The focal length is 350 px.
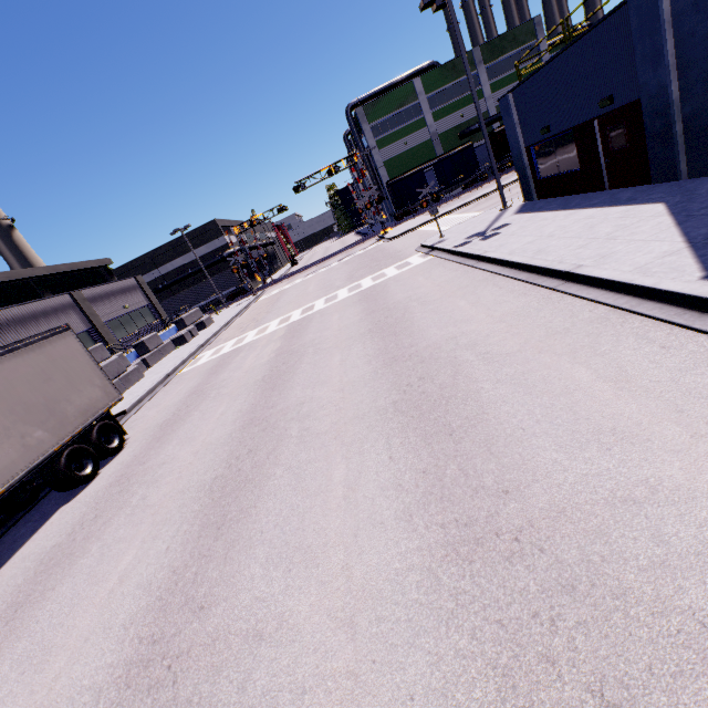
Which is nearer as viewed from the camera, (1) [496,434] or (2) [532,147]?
(1) [496,434]

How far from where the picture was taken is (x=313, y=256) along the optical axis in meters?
74.9

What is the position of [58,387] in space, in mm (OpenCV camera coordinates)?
(-8183, 933, 9789)

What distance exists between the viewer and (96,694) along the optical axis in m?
3.74

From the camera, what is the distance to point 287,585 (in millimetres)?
3932

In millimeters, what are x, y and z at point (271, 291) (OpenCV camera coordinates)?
(-9356, -7096, 40188)

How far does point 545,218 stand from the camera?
1311 centimetres

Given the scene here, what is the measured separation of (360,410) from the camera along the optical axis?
6.75m

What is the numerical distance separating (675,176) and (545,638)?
13.1 meters

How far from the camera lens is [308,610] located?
3564 millimetres

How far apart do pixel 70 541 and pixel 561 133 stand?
791 inches

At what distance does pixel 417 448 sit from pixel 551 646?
2688 mm

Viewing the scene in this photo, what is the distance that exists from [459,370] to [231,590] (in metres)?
4.81

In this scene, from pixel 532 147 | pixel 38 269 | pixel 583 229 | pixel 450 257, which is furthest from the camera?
pixel 38 269

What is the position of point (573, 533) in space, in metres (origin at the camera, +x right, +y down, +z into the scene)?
(1.94, 1.59, 3.13)

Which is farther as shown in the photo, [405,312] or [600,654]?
[405,312]

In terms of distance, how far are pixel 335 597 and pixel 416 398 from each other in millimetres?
3430

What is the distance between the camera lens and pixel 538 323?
22.3 ft

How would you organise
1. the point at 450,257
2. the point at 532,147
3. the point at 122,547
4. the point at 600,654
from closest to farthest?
the point at 600,654, the point at 122,547, the point at 450,257, the point at 532,147

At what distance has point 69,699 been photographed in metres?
3.83

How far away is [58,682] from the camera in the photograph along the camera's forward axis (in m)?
4.10

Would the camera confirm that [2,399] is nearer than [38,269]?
Yes

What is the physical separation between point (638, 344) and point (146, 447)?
11656 millimetres
